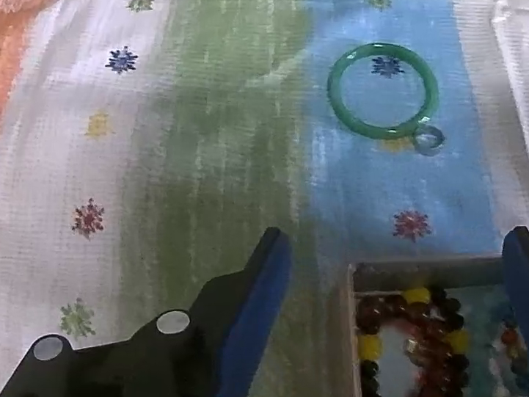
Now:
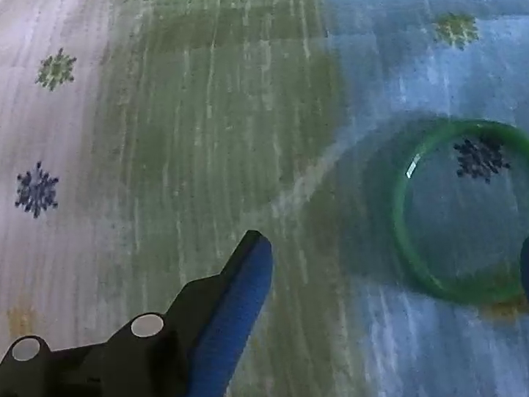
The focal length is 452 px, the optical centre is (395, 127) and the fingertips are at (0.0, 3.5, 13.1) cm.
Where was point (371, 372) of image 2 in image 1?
[309, 164]
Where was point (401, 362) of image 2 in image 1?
[328, 162]
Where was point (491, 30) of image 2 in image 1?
[400, 3]
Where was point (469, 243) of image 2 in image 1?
[375, 106]
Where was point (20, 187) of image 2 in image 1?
[111, 57]
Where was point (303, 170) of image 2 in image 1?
[285, 60]
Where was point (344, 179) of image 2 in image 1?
[307, 67]
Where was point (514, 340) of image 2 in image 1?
[398, 163]
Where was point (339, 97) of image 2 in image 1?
[309, 29]
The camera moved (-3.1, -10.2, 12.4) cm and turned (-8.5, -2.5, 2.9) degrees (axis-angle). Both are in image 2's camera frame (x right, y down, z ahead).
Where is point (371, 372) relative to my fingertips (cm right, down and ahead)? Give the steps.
Same point in image 1: (309, 164)
Lens distortion: too large to triangulate
Depth by eye ≈ 14.3 cm
Right of the camera ≈ -0.8 cm
Down from the camera ≈ 8.7 cm
From the fingertips = (right, down, depth) - fingertips = (-0.8, 8.7, 14.3) - (0.0, 3.5, 13.1) = (-0.8, 5.2, 1.2) cm
Between the fingers? no
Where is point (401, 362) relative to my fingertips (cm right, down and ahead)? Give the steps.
Same point in image 1: (328, 162)
Lens distortion: too large to triangulate
Depth by eye ≈ 14.6 cm
Right of the camera ≈ 0.2 cm
Down from the camera ≈ 8.4 cm
From the fingertips = (right, down, depth) - fingertips = (0.2, 8.4, 14.6) - (0.0, 3.5, 13.1) = (0.2, 4.9, 1.5) cm
Between the fingers? no
